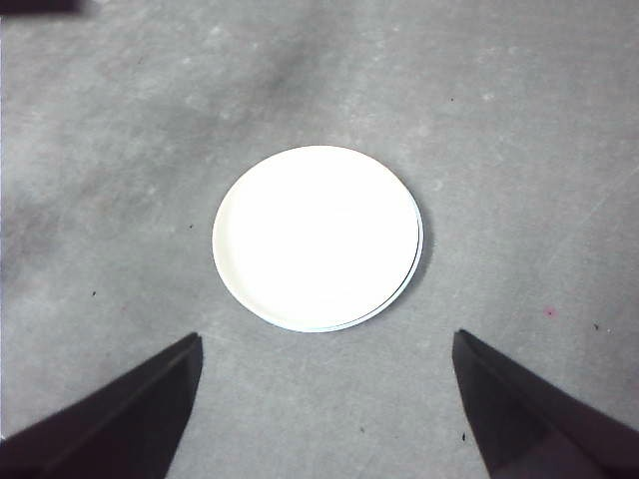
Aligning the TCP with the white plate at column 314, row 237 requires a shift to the left.
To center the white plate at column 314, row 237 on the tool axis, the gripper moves 1.4 cm left and 9.6 cm down.
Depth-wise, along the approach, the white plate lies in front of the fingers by 33.3 cm.
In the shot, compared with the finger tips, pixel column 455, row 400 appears lower.
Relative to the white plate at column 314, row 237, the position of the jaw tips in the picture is lower.
